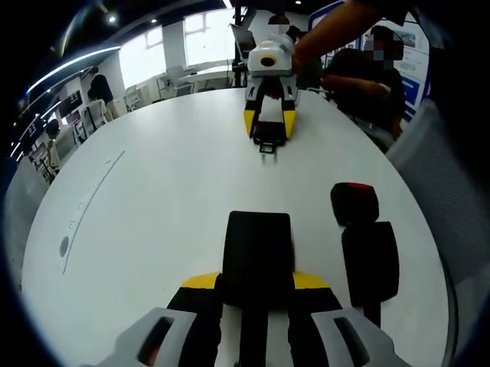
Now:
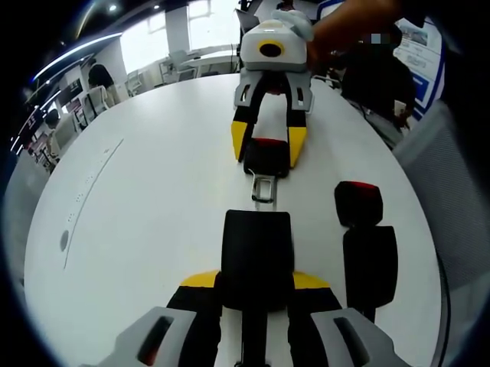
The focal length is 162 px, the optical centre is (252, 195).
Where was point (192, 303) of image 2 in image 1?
on the gripper
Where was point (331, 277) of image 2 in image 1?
[332, 275]
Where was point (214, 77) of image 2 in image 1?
[211, 92]
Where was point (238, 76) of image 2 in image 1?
[234, 90]
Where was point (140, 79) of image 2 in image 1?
[138, 95]
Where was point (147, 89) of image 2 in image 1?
[145, 105]
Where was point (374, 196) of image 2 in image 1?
[370, 195]
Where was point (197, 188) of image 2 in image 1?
[198, 196]
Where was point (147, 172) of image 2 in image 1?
[149, 182]
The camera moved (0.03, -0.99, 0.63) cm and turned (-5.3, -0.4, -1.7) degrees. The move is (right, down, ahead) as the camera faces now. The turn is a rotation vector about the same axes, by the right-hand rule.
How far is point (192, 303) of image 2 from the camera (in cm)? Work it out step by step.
In image 1: it moves with the camera, so can't triangulate
Estimated depth ≈ 6.5 cm
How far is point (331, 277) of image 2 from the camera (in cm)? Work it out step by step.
In image 1: (332, 275)
Lens distortion: too large to triangulate
Estimated depth ≈ 11.6 cm
